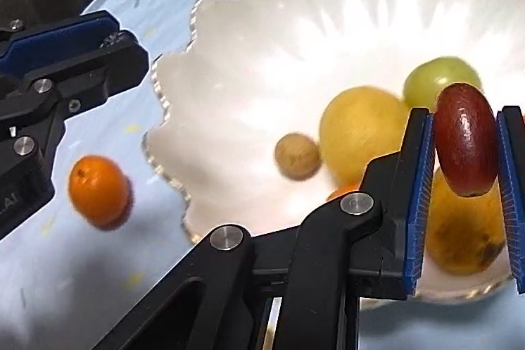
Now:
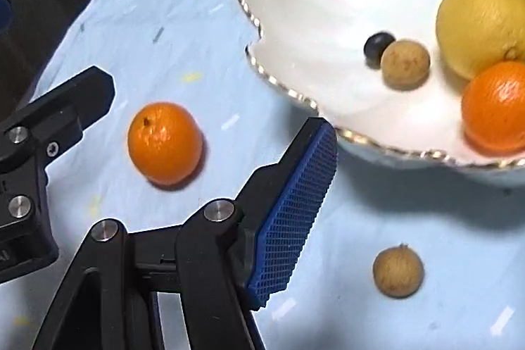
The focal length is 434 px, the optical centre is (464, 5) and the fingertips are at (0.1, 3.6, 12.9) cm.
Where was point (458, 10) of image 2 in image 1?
[333, 121]
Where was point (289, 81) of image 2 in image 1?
[179, 168]
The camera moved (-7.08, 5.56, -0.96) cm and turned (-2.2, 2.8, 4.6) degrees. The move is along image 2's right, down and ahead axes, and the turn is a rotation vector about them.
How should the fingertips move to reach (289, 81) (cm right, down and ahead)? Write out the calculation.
Match in image 1: (179, 168)
Lens distortion: too large to triangulate
Depth by eye ~ 18.8 cm
Right of the camera ~ -8.1 cm
Down from the camera ~ 3.5 cm
Offset = (right, down, depth) - fingertips = (-8.1, 3.5, 18.8) - (0.1, 3.6, 12.9) = (-8.2, -0.1, 5.9) cm
Between the fingers? no
